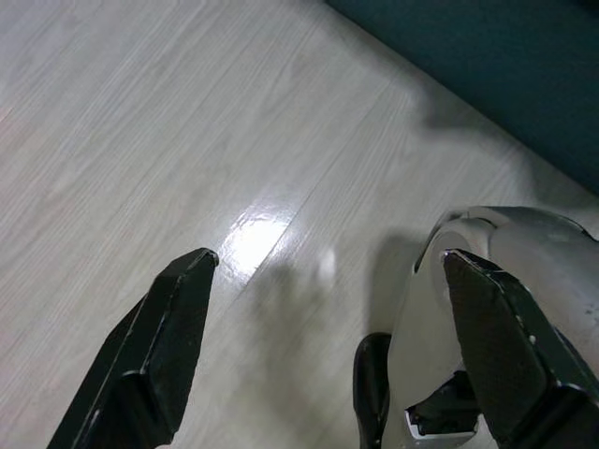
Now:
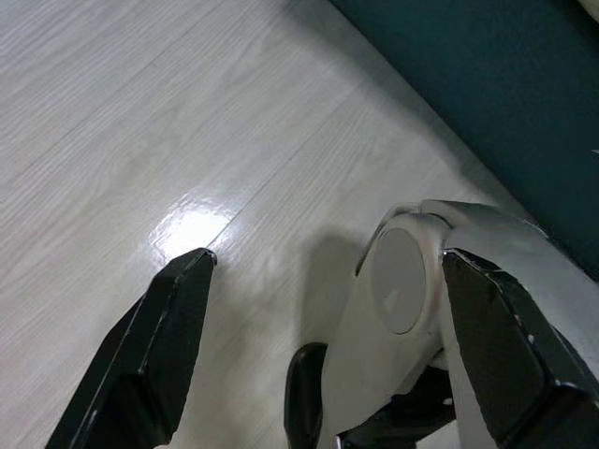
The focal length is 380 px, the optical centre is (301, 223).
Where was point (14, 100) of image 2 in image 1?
[100, 158]
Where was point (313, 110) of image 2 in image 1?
[344, 121]
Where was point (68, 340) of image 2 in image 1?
hidden
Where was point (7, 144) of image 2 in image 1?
[100, 194]
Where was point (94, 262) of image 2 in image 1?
hidden
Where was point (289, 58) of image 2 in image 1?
[316, 78]
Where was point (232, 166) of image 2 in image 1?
[279, 183]
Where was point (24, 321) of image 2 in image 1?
hidden
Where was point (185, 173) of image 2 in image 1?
[240, 196]
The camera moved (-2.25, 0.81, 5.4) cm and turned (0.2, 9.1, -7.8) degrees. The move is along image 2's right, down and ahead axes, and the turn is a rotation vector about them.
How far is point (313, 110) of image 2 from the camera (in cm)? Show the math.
Same point in image 1: (344, 121)
Lens distortion: small
Corrected for the turn = (344, 121) rotated by (-0.2, -9.1, 7.8) degrees = (297, 126)
Parallax in x = 297 - 313 = -16 px
Pixels from centre = 297 - 301 = -4 px
Depth = (focal length × move right - pixels from centre × move ahead) / parallax = (380 × (-2.25) - (-4) × 5.4) / (-16) = (-855 - (-21.6)) / (-16) = -833.4 / (-16) = 52.1 cm
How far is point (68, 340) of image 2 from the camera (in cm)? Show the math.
Same point in image 1: hidden, so can't triangulate
Depth by eye ≈ 42.2 cm
